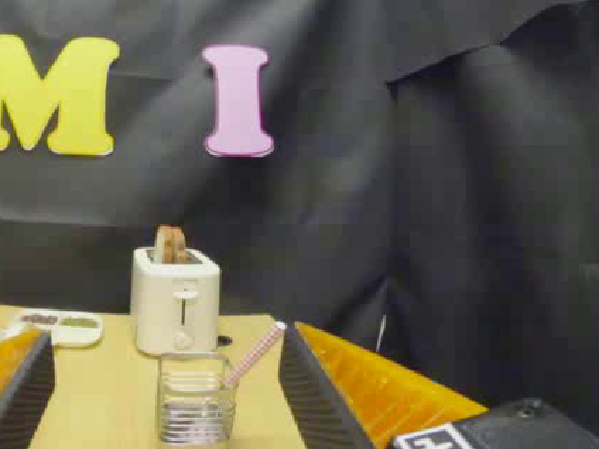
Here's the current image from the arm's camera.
More than 900 millimetres between the camera and the white toaster at (x=177, y=297)? No
What is the true 3D distance from the white toaster at (x=177, y=297) to the small dish at (x=62, y=326)? (in mm) 224
The small dish at (x=62, y=326) further away than the spot at pixel (x=461, y=180)? No
Tell me: the spot at pixel (x=541, y=14) or the spot at pixel (x=462, y=328), which is nearer the camera? spot at pixel (x=541, y=14)
depth of the spot at pixel (x=418, y=109)
(in mm) 1037
which is deeper the spot at pixel (x=30, y=161) or the spot at pixel (x=305, y=246) spot at pixel (x=305, y=246)
Distance of the spot at pixel (x=230, y=273) from the lens? (in mm) 1046
Measure the straight-line distance from the spot at pixel (x=541, y=14) to the spot at pixel (x=230, y=273). (in mm) 905
